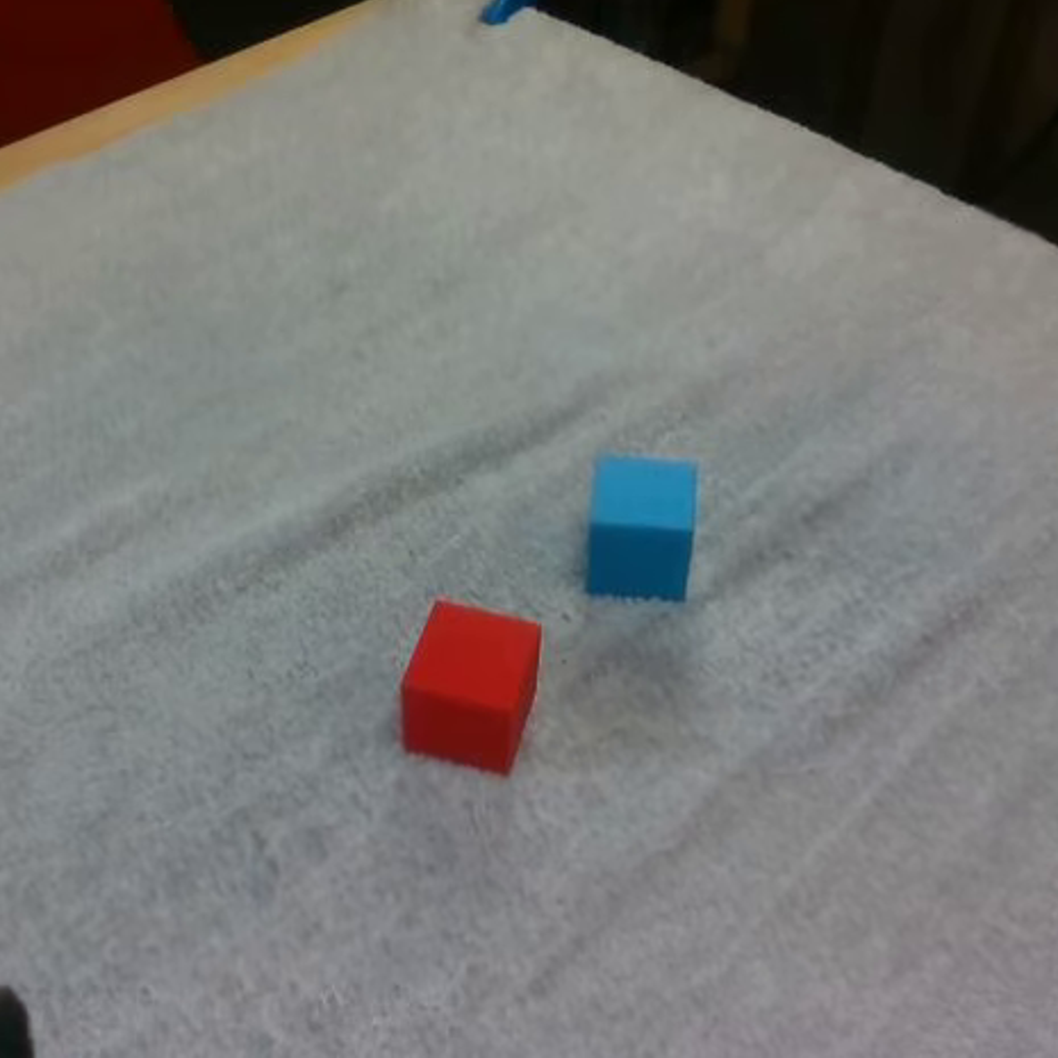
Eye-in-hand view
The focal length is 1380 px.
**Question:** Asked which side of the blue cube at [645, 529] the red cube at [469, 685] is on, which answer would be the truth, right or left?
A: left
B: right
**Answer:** A

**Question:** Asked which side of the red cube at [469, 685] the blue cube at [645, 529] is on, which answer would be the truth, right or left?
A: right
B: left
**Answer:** A

